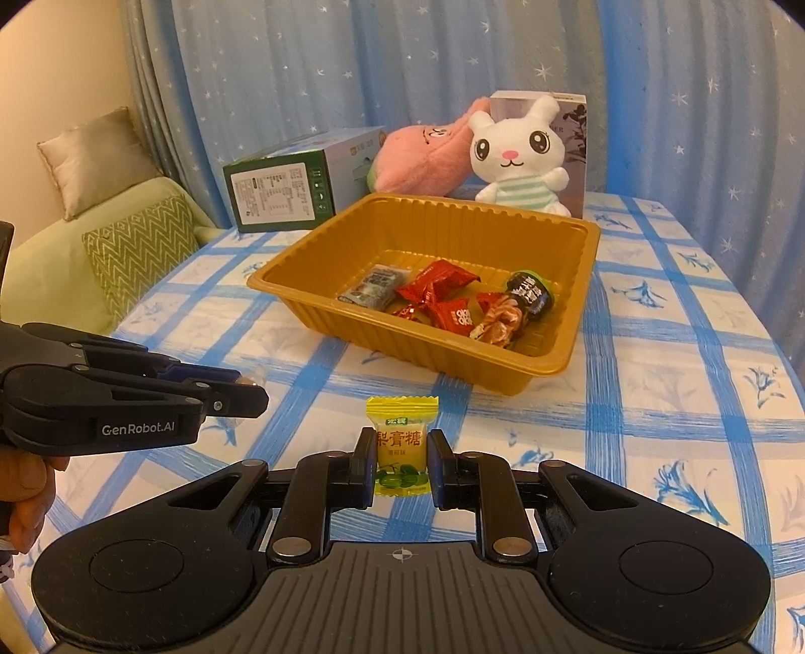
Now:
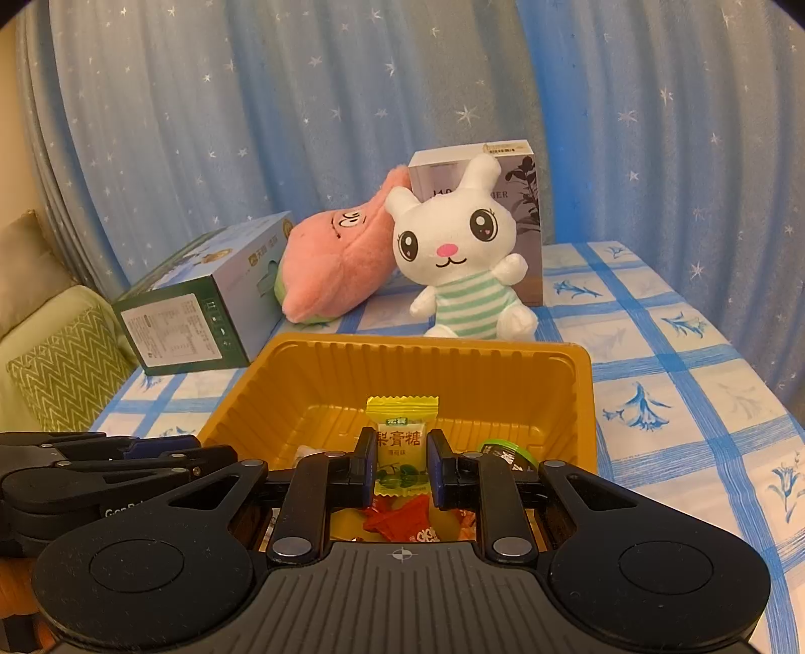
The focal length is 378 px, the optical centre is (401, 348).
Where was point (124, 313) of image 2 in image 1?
[233, 176]
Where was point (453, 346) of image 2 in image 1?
[503, 210]
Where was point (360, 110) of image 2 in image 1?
[455, 55]
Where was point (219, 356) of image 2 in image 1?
[312, 217]
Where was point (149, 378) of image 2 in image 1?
[241, 234]
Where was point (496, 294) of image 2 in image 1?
[542, 193]
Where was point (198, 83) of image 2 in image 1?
[314, 10]
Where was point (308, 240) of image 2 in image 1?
[401, 141]
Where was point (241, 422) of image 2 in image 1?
[335, 240]
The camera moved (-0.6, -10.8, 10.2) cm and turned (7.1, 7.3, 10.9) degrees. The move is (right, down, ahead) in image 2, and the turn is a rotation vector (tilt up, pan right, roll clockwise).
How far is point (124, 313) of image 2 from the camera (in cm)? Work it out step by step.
Match in image 1: (233, 176)
Lens distortion: too large to triangulate
Depth by eye: about 41.6 cm
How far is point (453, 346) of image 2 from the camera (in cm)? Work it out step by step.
Match in image 1: (503, 210)
Lens distortion: too large to triangulate
Depth by eye: about 28.0 cm
